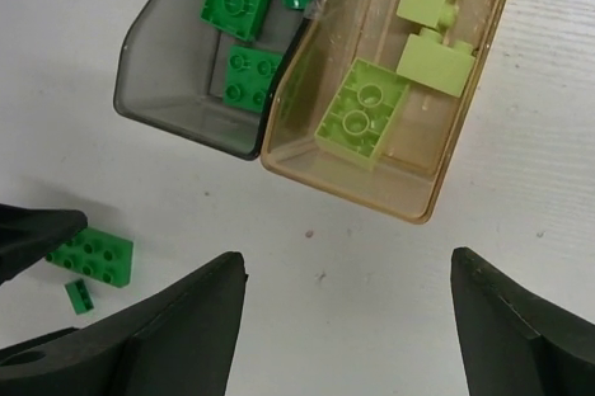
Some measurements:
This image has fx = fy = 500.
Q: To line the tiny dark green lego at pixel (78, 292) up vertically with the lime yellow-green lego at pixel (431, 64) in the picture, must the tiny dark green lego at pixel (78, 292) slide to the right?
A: Yes.
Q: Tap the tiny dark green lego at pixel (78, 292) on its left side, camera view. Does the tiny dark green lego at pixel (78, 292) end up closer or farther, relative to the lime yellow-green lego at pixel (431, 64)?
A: Closer.
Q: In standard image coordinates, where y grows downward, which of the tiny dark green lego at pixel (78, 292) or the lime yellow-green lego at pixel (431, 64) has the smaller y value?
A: The lime yellow-green lego.
